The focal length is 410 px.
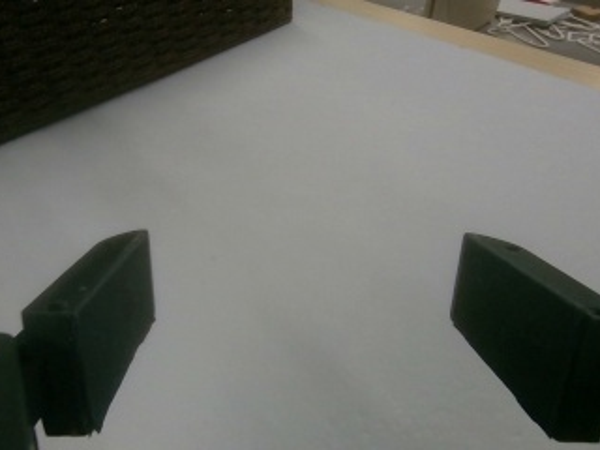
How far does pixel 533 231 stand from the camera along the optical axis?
0.269m

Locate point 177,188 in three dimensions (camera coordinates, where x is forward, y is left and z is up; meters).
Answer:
(0.294, 0.091, 0.027)

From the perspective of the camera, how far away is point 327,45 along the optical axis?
45.1cm

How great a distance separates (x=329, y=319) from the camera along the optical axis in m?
0.224

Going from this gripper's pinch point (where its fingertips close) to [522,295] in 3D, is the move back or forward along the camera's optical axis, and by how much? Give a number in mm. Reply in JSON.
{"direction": "back", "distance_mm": 30}

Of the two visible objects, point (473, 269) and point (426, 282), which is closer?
point (473, 269)

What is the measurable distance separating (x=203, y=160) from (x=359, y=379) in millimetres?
200

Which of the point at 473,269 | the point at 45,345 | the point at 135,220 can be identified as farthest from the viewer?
the point at 135,220

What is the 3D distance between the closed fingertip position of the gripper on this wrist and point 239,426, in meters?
0.117

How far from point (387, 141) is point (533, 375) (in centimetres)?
27.0

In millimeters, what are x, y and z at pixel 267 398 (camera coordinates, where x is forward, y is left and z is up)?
(195, 16, -83)

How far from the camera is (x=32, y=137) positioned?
13.28 inches

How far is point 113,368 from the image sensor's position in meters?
0.074

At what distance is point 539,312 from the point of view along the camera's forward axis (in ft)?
0.259

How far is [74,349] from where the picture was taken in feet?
0.206

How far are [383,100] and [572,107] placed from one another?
0.157 metres

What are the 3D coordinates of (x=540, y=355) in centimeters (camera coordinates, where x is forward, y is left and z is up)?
(7.9, -4.4, -2.4)

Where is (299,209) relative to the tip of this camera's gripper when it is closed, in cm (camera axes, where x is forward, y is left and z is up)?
(16.8, 0.1, 1.7)

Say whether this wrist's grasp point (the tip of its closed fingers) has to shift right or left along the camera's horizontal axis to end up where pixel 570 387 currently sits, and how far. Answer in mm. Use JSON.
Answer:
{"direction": "right", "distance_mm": 47}

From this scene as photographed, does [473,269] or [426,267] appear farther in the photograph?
[426,267]

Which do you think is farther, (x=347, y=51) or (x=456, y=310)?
(x=347, y=51)

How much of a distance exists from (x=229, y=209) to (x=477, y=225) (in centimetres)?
16.3

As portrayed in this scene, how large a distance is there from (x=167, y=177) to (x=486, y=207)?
227 millimetres

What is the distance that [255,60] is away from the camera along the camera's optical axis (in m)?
0.431

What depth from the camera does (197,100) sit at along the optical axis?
0.377m

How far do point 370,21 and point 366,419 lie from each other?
45.6cm

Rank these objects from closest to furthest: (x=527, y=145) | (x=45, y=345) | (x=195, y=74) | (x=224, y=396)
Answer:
(x=45, y=345), (x=224, y=396), (x=527, y=145), (x=195, y=74)
